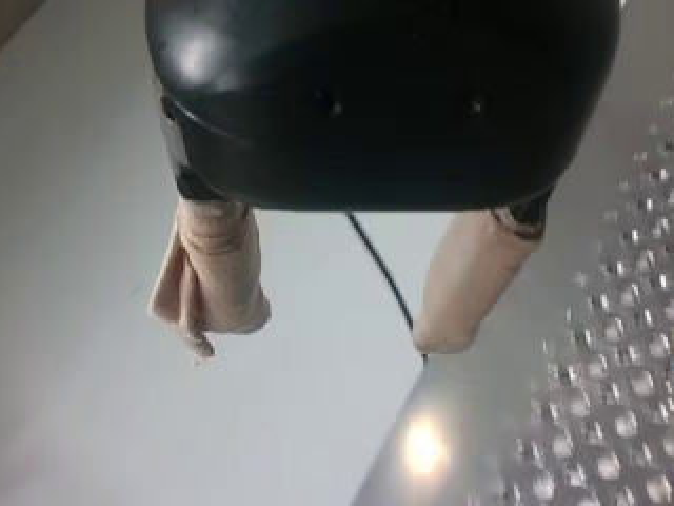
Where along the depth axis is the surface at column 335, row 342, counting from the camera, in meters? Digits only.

1.16

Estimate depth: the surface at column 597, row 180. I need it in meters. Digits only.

0.35

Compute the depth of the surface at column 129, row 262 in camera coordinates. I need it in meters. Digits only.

1.42

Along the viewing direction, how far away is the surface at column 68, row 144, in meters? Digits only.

1.74

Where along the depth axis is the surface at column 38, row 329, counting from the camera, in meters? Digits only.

1.40

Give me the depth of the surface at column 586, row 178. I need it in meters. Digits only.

0.36

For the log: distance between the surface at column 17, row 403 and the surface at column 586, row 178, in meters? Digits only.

1.30

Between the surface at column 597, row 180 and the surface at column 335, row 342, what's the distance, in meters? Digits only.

0.84

